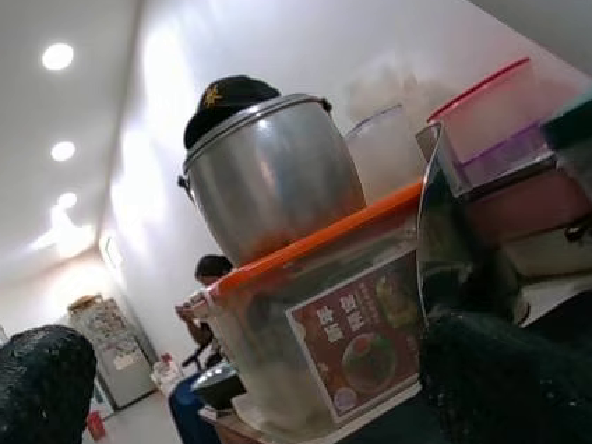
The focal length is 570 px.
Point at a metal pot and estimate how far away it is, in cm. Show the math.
Location: (272, 169)
Edges: (201, 210), (342, 140)
Apparent span = sqrt((342 - 201)^2 + (210 - 140)^2) = 157 px
Physical span ≈ 29.7 cm
Depth = focal length * physical span / apparent span = 570 * 29.7 / 157 = 107.8 cm
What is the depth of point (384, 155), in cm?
112.8
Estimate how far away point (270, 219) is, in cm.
101.3
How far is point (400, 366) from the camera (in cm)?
94.0
